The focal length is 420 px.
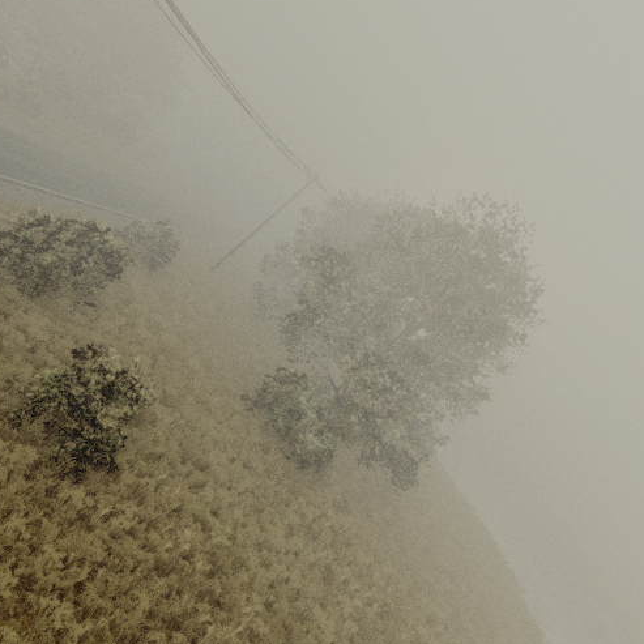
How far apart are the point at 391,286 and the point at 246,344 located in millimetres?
10694

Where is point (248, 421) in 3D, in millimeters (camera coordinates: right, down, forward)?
(-3201, 4483, 19373)

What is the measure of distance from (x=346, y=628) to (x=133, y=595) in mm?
7114

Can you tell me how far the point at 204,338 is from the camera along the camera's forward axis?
2369 cm

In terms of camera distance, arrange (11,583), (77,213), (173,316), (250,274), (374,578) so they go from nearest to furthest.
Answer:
(11,583) < (374,578) < (173,316) < (77,213) < (250,274)

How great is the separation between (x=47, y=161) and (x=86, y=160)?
9541 mm

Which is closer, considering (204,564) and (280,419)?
(204,564)

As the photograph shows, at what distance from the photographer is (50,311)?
15825 millimetres

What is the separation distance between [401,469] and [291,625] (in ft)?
35.0

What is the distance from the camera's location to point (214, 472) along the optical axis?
1460 cm

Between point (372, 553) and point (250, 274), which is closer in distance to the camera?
point (372, 553)

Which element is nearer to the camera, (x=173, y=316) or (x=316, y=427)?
(x=316, y=427)

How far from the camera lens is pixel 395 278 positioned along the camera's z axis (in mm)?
21126

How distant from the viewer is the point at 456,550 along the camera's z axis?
2501 centimetres

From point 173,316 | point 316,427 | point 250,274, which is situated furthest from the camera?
point 250,274

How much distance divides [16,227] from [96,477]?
926 centimetres

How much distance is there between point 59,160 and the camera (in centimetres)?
3025

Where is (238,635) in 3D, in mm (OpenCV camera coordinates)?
(-1947, 7534, 10407)

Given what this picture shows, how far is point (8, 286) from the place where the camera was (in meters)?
14.7
